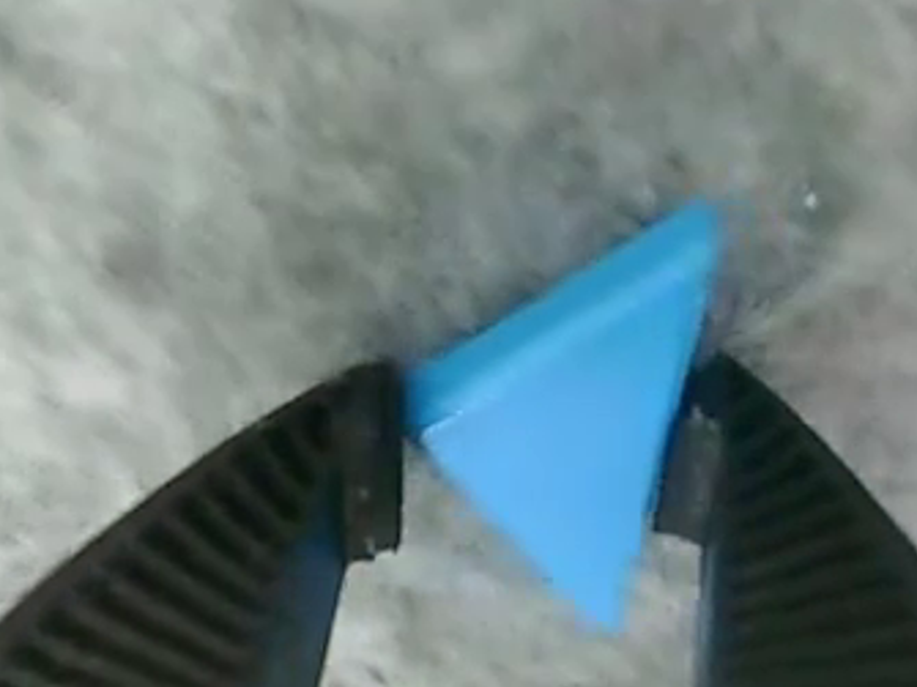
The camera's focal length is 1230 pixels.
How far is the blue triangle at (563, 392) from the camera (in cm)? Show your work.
True span ≈ 2.2 cm
Endpoints: (437, 358), (672, 421)
Span in pixels = √((672 - 437)² + (421 - 358)²) = 243 px
Distance = focal length · true span / span in pixels = 1230 · 2.2 / 243 = 11.1 cm
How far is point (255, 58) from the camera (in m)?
0.10
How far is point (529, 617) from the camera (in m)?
0.13
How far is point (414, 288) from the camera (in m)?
0.11
